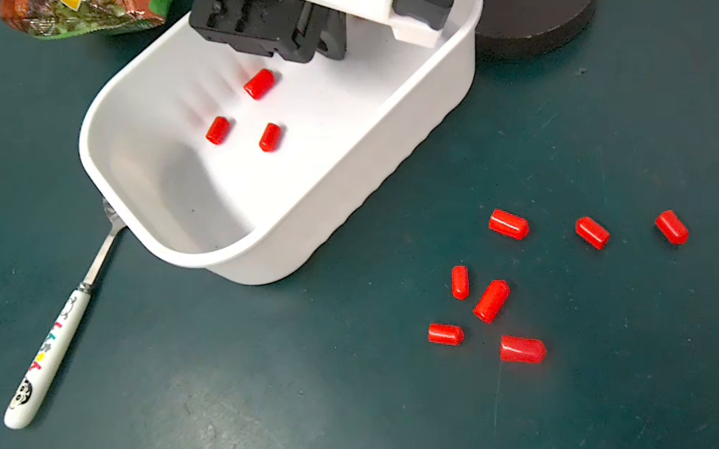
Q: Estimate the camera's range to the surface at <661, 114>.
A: Approx. 0.306 m
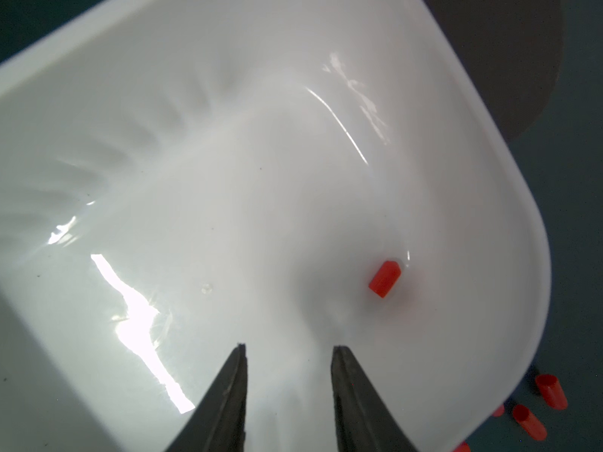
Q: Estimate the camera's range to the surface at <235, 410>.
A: Approx. 0.075 m
